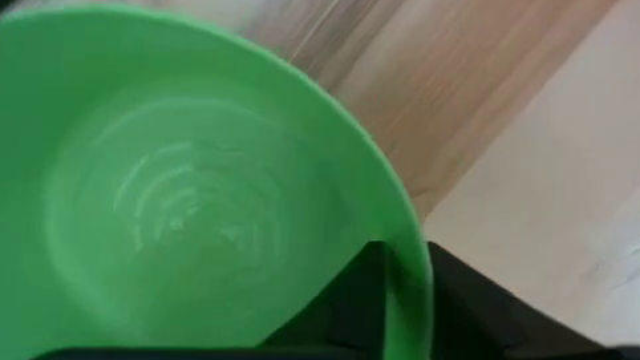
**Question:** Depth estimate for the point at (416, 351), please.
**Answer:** 9.1 centimetres

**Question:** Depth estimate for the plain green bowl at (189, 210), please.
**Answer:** 12.5 centimetres

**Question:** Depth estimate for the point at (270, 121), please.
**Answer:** 11.6 centimetres

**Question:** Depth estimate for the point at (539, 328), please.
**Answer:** 6.0 centimetres

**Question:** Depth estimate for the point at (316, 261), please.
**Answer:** 12.5 centimetres

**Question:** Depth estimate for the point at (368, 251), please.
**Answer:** 9.7 centimetres

